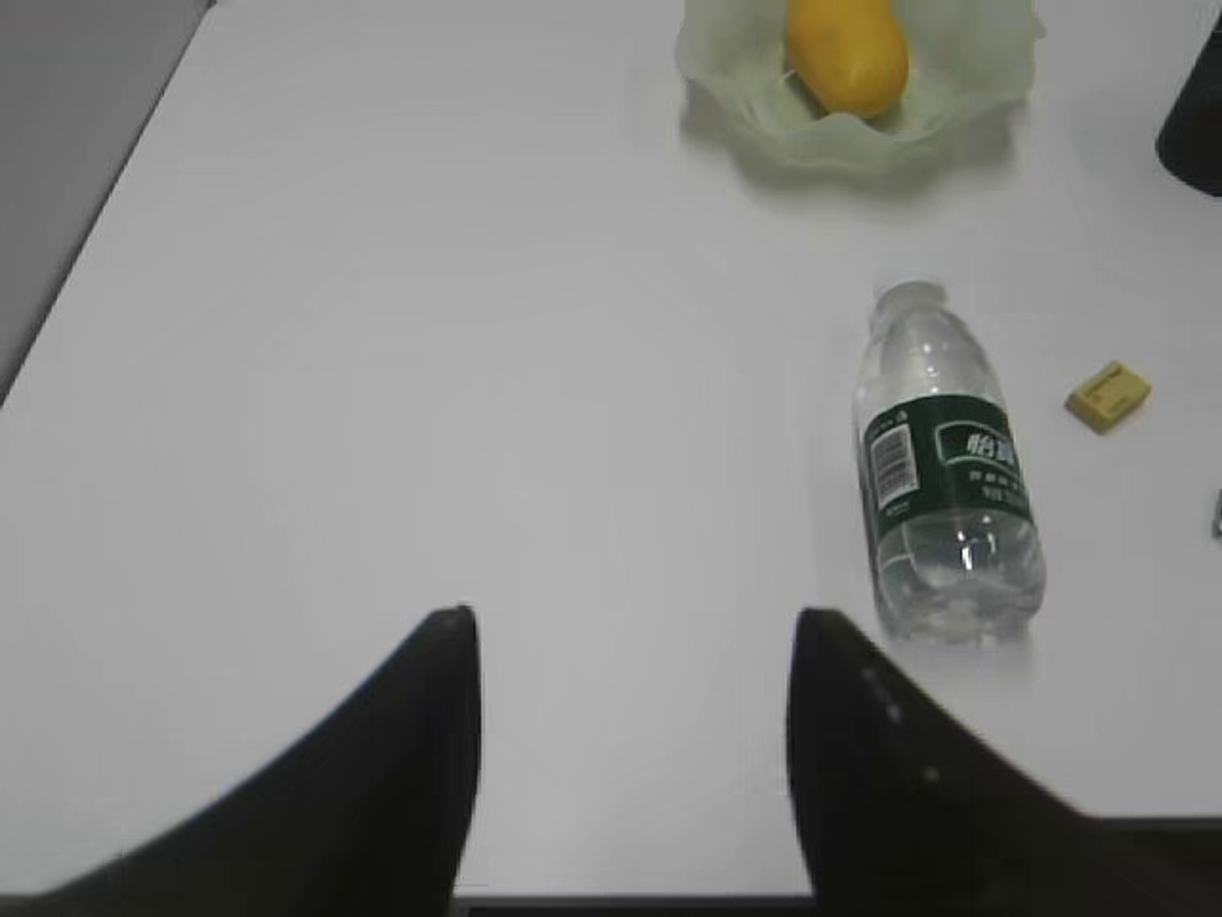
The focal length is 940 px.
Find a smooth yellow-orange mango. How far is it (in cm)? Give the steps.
Location: (846, 46)
Opposite edges: (789, 59), (907, 59)
Apparent span = 907 − 789 = 118 px
Real span ≈ 7.0 cm
Depth = focal length × real span ÷ apparent span = 940 × 7.0 ÷ 118 = 55.8 cm
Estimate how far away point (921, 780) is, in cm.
7.9
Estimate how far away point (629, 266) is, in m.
0.510
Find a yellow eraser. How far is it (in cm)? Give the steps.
Location: (1100, 402)
Opposite edges: (1084, 421), (1133, 372)
Apparent span = √((1133 − 1084)² + (421 − 372)²) = 69 px
Real span ≈ 3.4 cm
Depth = focal length × real span ÷ apparent span = 940 × 3.4 ÷ 69 = 46.3 cm
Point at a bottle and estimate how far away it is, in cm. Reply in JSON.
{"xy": [957, 554], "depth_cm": 34.7}
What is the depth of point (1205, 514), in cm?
41.1
